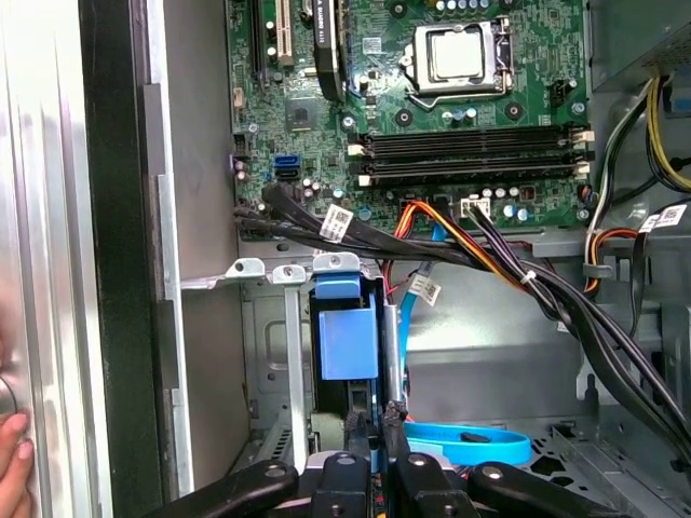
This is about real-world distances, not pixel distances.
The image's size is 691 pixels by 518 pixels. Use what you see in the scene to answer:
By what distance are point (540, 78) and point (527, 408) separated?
23.4cm

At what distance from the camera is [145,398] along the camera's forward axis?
0.146 meters

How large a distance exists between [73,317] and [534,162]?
35.7cm

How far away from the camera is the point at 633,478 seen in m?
0.245

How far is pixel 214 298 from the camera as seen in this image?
25.6cm

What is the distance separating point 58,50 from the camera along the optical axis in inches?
12.68

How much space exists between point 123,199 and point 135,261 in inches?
0.85

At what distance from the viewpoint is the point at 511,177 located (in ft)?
0.928

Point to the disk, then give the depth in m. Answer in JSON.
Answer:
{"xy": [348, 340], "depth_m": 0.159}

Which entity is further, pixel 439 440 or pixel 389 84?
pixel 389 84

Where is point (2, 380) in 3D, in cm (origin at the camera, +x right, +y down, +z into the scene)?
(-26.7, 9.1, 32.9)

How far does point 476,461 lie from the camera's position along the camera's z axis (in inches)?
6.46

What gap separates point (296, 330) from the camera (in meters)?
0.162

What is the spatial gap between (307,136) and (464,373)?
0.205 m

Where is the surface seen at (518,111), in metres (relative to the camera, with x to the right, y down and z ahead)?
(0.118, -0.104, 0.289)

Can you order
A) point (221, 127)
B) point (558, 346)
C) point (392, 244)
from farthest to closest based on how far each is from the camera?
point (558, 346), point (221, 127), point (392, 244)

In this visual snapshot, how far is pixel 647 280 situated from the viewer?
23.6cm

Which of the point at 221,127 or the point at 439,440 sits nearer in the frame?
the point at 439,440
